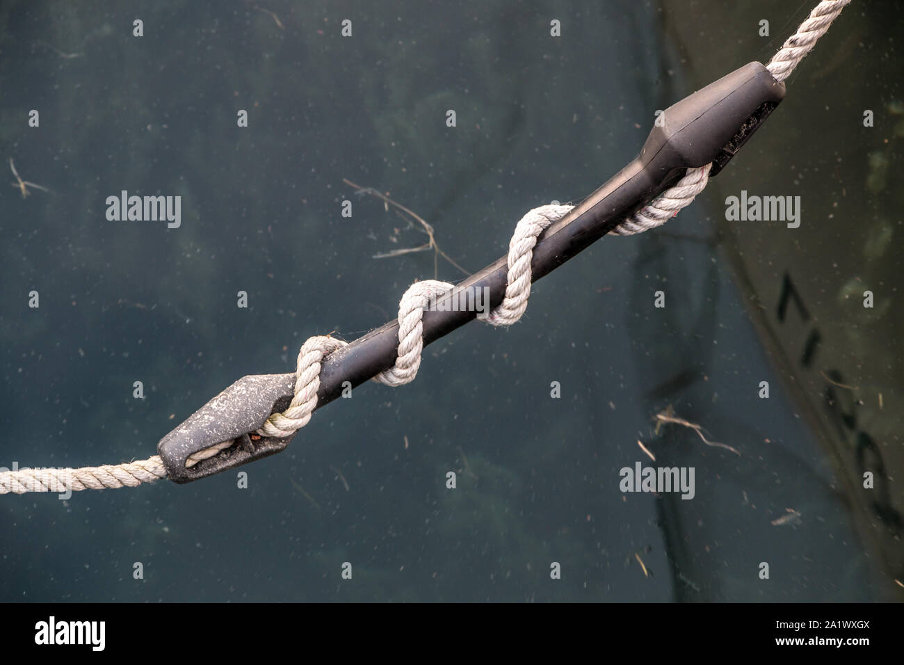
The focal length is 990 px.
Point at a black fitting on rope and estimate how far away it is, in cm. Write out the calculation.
Pixel: (560, 243)
Edges: (171, 474), (781, 85)
Size in pixels = sqrt((781 - 171)^2 + (474 - 85)^2) = 723 px
Actual size: about 42.3 cm
Depth = focal length * actual size / size in pixels = 990 * 42.3 / 723 = 57.9 cm
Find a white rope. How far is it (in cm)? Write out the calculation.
Pixel: (412, 331)
Edges: (393, 385), (428, 279)
Size in pixels = sqrt((428 - 393)^2 + (385 - 279)^2) = 112 px
Actual size: about 6.7 cm
Depth = focal length * actual size / size in pixels = 990 * 6.7 / 112 = 59.2 cm
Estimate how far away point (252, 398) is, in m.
0.581
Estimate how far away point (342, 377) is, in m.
0.596
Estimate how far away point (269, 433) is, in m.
0.594
